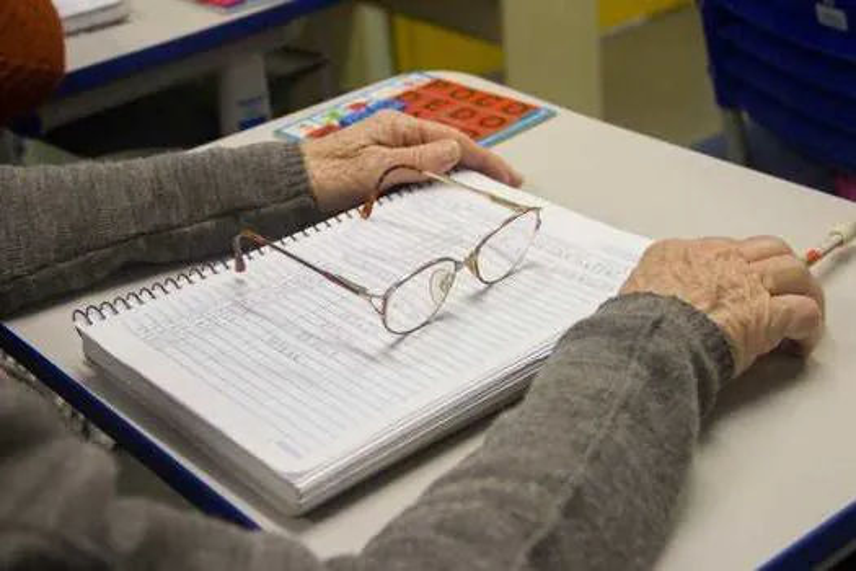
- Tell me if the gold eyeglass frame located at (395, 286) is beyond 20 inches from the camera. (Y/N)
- Y.
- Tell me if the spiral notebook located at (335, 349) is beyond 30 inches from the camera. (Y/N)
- Y.
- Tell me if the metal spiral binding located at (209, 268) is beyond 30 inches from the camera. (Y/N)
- Y.
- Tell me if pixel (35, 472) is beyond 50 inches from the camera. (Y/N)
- N.
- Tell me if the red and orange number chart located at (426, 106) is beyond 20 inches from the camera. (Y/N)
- Y.
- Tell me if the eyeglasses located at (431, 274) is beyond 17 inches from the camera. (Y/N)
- Y.
